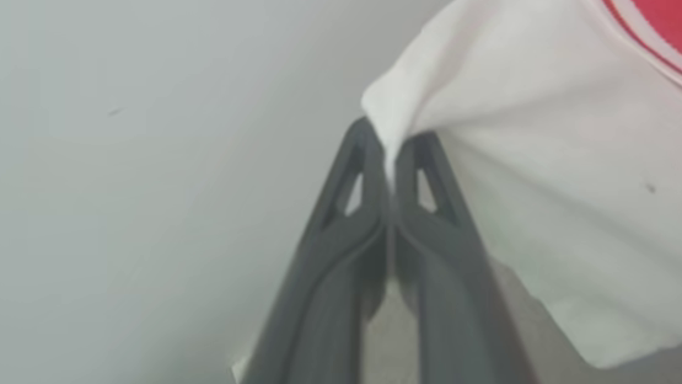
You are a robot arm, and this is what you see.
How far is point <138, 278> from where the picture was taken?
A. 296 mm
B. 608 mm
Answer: B
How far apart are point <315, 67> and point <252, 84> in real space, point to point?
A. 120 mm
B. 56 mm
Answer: B
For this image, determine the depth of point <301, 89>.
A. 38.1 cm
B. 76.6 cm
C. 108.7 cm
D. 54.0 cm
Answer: D
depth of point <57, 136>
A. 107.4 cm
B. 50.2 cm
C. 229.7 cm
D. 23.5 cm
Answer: B
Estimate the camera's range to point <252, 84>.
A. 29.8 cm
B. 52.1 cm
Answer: B
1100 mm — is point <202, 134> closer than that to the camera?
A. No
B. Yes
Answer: B
